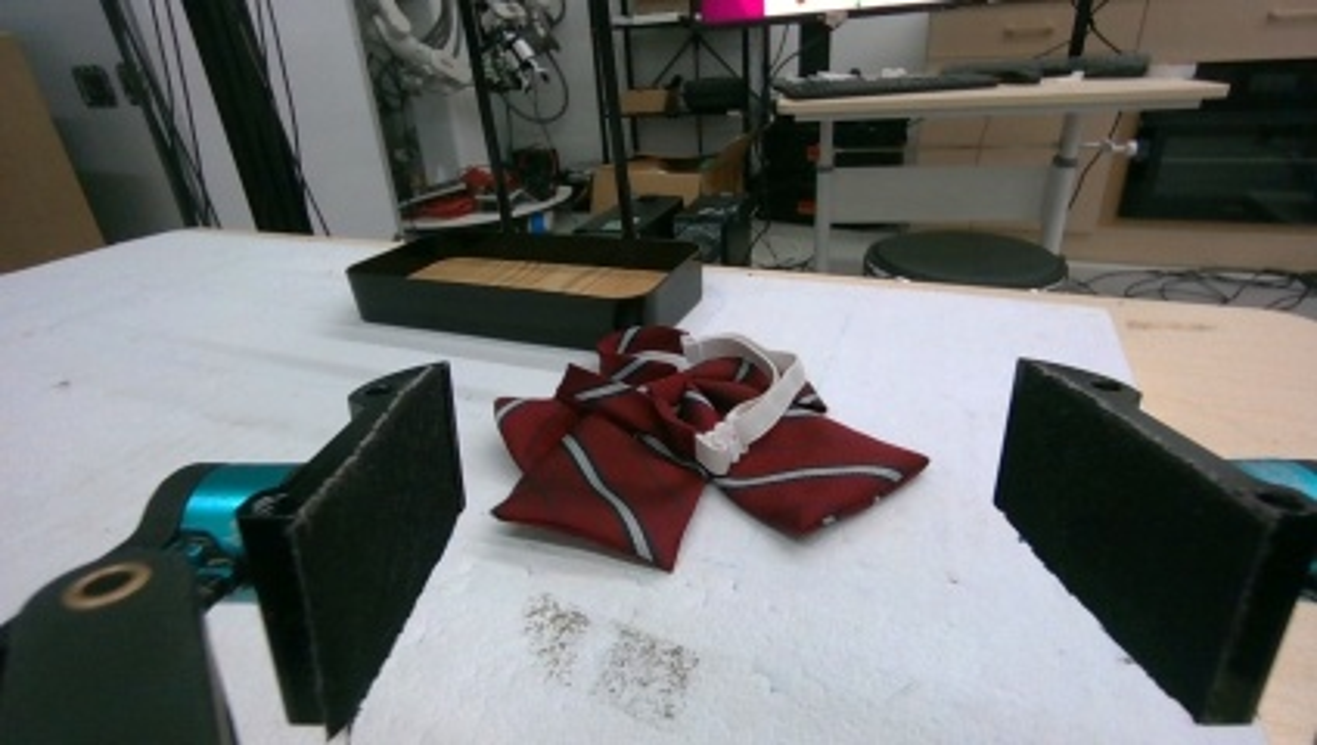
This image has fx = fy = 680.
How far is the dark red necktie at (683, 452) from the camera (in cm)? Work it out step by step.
True span ~ 14.1 cm
Edges: (501, 397), (863, 508)
Span in pixels = sqrt((863 - 501)**2 + (508 - 397)**2) = 379 px
Distance from the camera = focal length * true span / span in pixels = 680 * 14.1 / 379 = 25.3 cm
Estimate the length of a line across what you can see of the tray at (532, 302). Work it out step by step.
True span ~ 20.1 cm
Edges: (348, 279), (699, 297)
Span in pixels = sqrt((699 - 348)**2 + (297 - 279)**2) = 351 px
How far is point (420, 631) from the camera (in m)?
0.186
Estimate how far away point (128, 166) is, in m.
1.864
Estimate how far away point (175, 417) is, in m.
0.309
